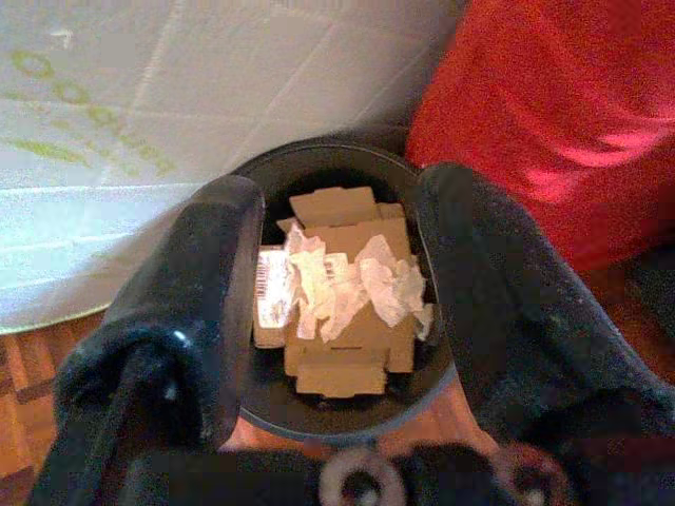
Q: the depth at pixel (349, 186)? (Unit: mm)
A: Approximately 498 millimeters
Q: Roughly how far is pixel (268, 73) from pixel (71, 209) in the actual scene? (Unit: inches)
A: Approximately 7.8 inches
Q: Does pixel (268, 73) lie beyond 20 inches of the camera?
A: No
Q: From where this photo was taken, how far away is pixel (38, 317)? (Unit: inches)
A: Approximately 22.8 inches
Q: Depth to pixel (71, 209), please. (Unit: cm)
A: Approximately 34.5 centimeters
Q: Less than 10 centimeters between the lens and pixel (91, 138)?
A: No
